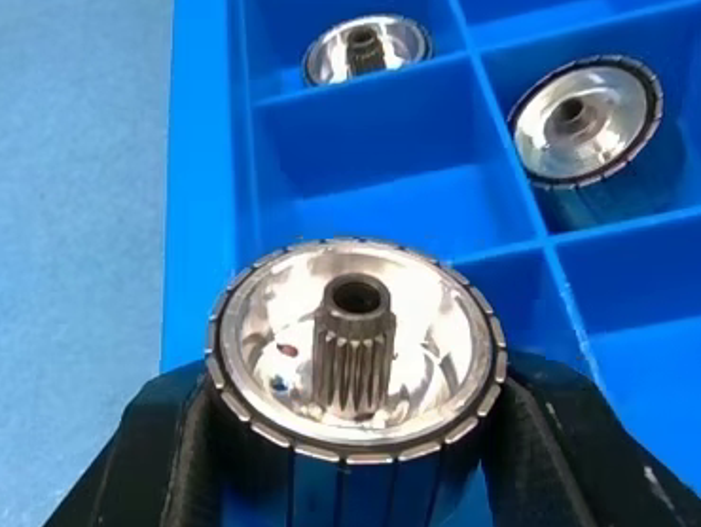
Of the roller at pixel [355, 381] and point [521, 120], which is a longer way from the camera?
point [521, 120]
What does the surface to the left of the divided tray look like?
It is a plain, light blue surface.
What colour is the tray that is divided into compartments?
The divided tray is bright blue.
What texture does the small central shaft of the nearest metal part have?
It has ridges running along its length, like gear teeth.
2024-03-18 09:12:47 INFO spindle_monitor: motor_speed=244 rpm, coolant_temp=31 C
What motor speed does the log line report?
244 rpm
